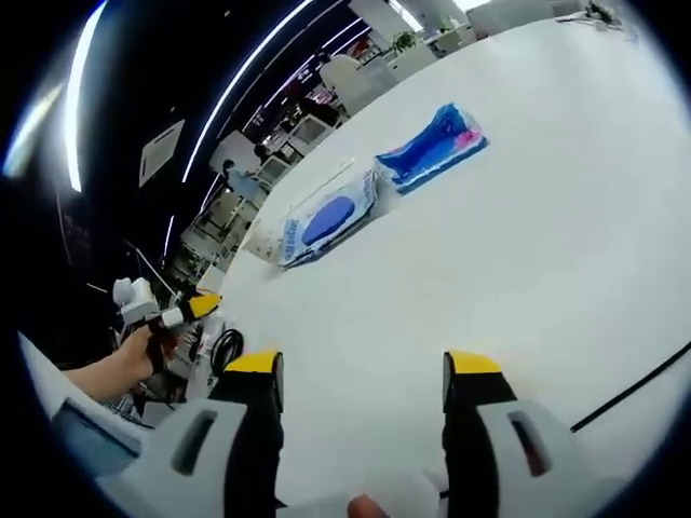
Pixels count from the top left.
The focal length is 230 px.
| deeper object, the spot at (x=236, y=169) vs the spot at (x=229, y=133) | the spot at (x=229, y=133) |
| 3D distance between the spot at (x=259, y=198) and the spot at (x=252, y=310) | 374 centimeters |
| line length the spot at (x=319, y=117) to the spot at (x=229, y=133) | 397 centimeters |
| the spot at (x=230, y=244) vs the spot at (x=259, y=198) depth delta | 101 centimeters |
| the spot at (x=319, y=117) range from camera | 234 centimeters |
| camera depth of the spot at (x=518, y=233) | 13 centimeters |
